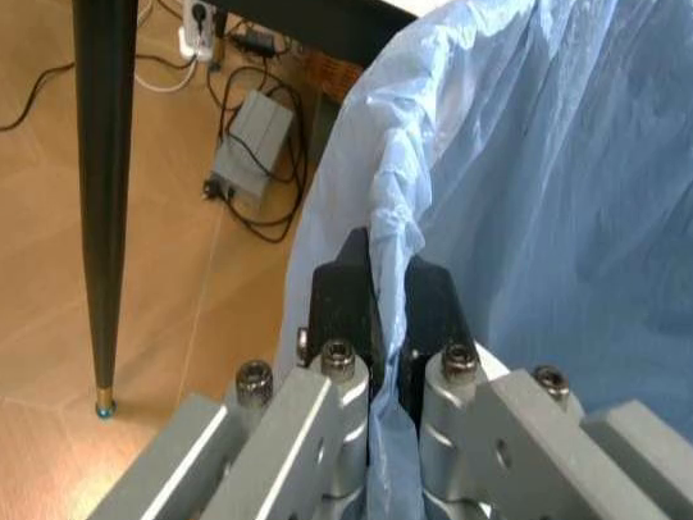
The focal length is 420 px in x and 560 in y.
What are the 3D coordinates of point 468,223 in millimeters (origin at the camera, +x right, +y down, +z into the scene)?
(62, -14, 211)

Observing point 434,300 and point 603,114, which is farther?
point 603,114

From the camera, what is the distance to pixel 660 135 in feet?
0.617

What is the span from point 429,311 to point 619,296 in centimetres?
16.5

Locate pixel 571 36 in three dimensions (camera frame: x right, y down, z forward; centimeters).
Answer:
(9.3, -6.9, 17.1)

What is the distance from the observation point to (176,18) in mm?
1214

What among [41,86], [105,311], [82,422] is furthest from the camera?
[41,86]

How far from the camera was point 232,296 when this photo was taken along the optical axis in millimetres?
941

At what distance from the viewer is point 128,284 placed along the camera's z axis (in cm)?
87.6

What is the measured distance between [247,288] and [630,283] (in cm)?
83.7

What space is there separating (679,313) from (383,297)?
0.186 m

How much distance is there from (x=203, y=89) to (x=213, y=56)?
0.301ft

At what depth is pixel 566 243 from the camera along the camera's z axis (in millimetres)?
214

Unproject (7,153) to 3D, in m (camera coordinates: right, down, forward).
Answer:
(-0.755, -0.178, 0.901)

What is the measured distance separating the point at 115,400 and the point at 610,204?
2.775 ft

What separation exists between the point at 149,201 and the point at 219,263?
20.1cm

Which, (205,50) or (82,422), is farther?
(205,50)

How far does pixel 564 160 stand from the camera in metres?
0.201

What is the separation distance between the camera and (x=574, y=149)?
19.8 cm

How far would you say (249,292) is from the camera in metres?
0.957

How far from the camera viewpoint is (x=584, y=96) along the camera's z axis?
18.7 centimetres

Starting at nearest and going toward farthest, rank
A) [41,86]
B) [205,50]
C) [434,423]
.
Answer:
[434,423] < [41,86] < [205,50]

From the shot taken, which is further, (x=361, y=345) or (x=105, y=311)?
(x=105, y=311)
